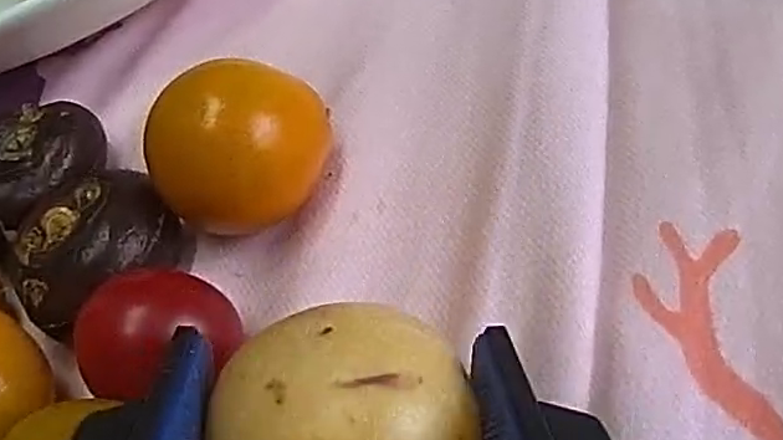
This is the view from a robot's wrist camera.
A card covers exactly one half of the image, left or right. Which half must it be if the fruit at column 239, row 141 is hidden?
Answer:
left
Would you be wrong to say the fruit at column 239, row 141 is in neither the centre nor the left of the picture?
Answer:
yes
